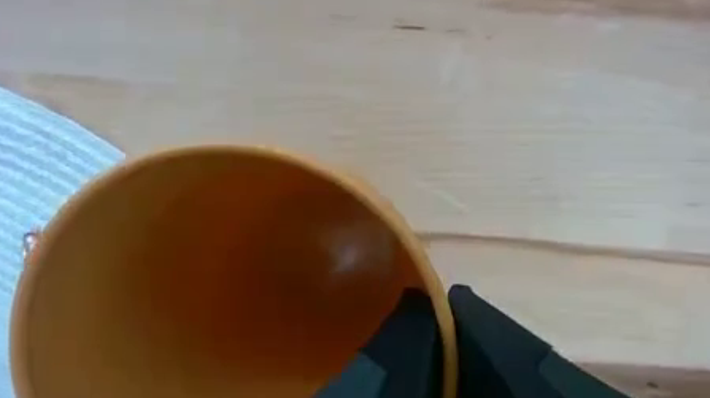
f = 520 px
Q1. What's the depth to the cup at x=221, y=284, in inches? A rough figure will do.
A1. The cup at x=221, y=284 has a depth from the camera of 5 in.

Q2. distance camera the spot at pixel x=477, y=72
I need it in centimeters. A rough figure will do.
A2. The camera is separated from the spot at pixel x=477, y=72 by 18 cm.

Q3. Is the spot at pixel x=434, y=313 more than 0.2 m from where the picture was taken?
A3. no

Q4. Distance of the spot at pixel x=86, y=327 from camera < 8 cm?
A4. no

